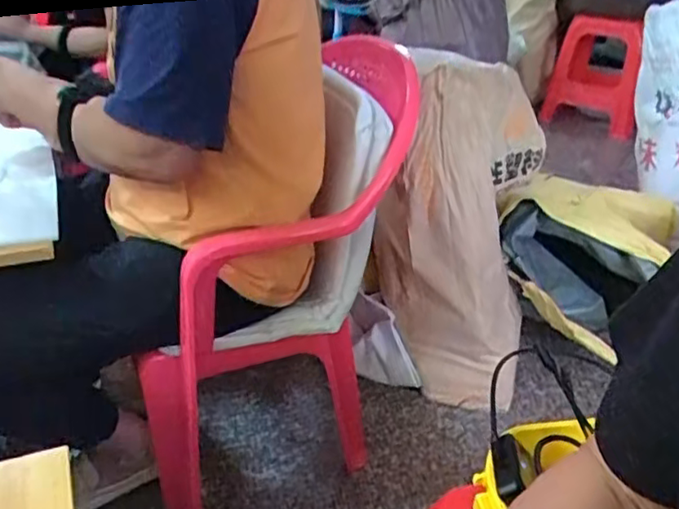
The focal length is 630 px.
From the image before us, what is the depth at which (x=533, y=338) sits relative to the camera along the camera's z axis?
4.433 feet

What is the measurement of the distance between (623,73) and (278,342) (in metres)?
2.331

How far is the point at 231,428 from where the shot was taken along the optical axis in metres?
1.128

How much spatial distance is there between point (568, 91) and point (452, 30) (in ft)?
4.220

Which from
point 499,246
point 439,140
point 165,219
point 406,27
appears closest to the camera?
point 165,219

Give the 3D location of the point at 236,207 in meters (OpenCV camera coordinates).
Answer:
(-0.123, -0.056, 0.750)

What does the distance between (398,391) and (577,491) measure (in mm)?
874

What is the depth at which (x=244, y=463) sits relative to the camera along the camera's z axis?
1062 millimetres

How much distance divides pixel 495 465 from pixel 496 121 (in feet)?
2.140

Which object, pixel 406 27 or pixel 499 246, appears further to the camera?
pixel 406 27

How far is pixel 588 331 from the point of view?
1.219 meters

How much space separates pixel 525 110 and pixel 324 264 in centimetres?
56.8

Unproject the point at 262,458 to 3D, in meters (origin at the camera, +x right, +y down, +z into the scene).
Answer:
(-0.132, 0.348, 1.078)

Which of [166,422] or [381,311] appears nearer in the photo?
[166,422]

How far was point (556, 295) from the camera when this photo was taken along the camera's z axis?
124.4 centimetres

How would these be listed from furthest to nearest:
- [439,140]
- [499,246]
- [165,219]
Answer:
[499,246], [439,140], [165,219]

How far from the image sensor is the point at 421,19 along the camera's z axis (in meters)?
1.385

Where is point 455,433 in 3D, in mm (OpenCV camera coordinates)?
(211, 324, 1143)

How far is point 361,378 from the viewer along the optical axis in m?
1.177

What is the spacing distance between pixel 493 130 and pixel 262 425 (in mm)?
657

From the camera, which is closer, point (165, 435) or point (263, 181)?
point (263, 181)

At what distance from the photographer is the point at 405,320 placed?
1142 mm

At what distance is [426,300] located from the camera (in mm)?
1139
